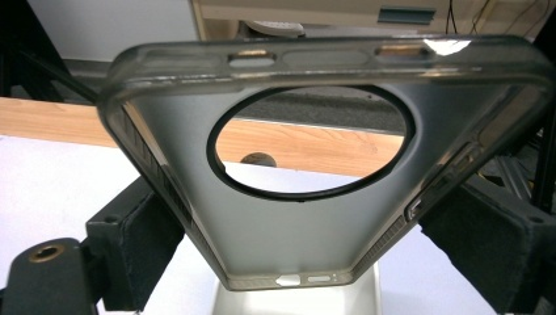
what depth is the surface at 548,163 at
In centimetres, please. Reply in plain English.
The range from the camera to the surface at 548,163 is 93.8cm.
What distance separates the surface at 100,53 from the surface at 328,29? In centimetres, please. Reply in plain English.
From the surface at 100,53 to the surface at 328,29 it is 129.3cm.
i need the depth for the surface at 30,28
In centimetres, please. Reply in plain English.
The surface at 30,28 sits 116.4cm from the camera.
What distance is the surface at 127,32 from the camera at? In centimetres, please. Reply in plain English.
Seen from the camera, the surface at 127,32 lies at a depth of 136.0cm.
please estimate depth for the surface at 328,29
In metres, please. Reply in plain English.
From where the picture was taken, the surface at 328,29 is about 1.769m away.
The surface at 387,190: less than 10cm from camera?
yes
